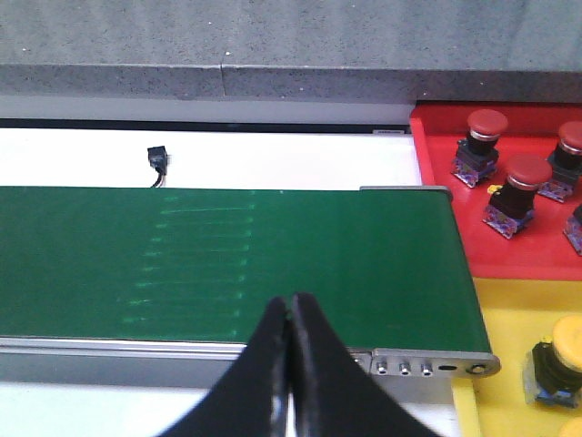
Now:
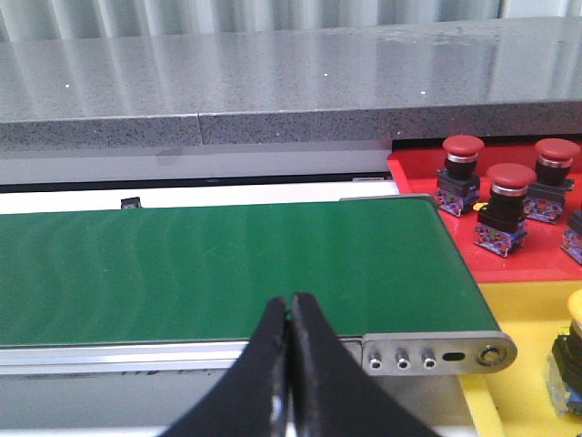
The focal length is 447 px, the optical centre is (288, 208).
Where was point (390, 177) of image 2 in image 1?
[410, 132]
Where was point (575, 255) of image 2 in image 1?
[574, 242]
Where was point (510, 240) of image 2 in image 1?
[516, 226]
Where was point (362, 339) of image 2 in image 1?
[372, 353]
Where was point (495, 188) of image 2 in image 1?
[510, 179]
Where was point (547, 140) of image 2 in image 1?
[571, 125]
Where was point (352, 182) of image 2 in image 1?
[372, 135]
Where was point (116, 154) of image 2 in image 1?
[138, 96]
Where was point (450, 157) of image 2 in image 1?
[472, 132]
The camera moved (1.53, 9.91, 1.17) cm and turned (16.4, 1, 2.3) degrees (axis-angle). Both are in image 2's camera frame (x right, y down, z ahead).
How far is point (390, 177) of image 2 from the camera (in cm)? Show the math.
Same point in image 1: (410, 132)
Lens distortion: small
Corrected for the turn = (410, 132) rotated by (-16.4, -1, -2.3) degrees = (400, 256)
Parallax in y = 256 - 177 = 79 px
Pixels from centre = 256 - 208 = 48 px
Depth = (focal length × move down - pixels from centre × move ahead) / parallax = (447 × 9.91 - 48 × 1.17) / 79 = (4429.77 - 56.16) / 79 = 4373.61 / 79 = 55.4 cm
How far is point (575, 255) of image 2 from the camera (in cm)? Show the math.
Same point in image 1: (574, 242)
Lens distortion: small
Corrected for the turn = (574, 242) rotated by (-16.4, -1, -2.3) degrees = (584, 364)
Parallax in y = 364 - 255 = 109 px
Pixels from centre = 364 - 208 = 156 px
Depth = (focal length × move down - pixels from centre × move ahead) / parallax = (447 × 9.91 - 156 × 1.17) / 109 = (4429.77 - 182.52) / 109 = 4247.25 / 109 = 39.0 cm
